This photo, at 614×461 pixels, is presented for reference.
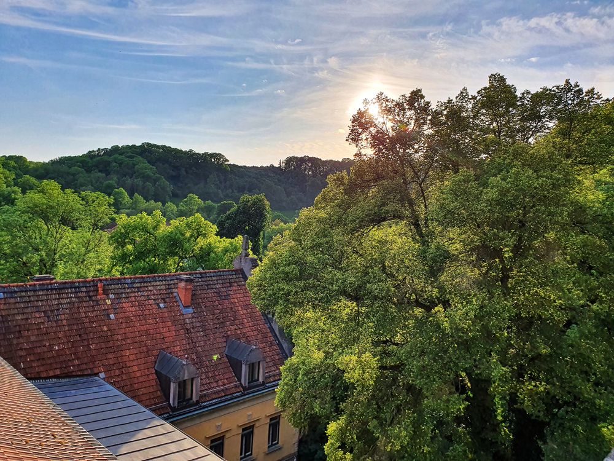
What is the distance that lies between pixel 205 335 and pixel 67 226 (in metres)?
17.0

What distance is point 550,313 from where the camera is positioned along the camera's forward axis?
929 cm

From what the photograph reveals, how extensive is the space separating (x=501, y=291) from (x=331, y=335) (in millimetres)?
4840

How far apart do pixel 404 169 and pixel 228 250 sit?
17682mm

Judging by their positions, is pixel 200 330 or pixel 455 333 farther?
pixel 200 330

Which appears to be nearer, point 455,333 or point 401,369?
point 455,333

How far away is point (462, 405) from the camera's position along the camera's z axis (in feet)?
28.4

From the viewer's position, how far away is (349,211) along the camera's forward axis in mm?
12297

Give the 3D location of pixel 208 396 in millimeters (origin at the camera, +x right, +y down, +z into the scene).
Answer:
(-3629, 6116, 14203)

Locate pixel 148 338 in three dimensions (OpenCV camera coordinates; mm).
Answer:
(-5967, 4090, 14555)

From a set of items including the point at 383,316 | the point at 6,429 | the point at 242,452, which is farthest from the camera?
the point at 242,452

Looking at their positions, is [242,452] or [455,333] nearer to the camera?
[455,333]

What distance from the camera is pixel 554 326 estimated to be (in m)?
9.94

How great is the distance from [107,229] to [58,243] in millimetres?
27271

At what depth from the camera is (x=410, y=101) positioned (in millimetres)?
11977

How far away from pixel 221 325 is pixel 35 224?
52.4 ft

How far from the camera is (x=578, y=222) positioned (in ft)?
33.6

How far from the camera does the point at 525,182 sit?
940 centimetres

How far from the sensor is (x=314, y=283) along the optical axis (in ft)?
37.4

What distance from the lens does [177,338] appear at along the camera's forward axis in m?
15.1

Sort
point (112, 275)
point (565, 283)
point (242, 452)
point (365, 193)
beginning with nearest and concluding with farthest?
point (565, 283) < point (365, 193) < point (242, 452) < point (112, 275)

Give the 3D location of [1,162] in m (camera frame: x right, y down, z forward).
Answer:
(-46.31, -10.29, 58.47)

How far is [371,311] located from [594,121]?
943 centimetres
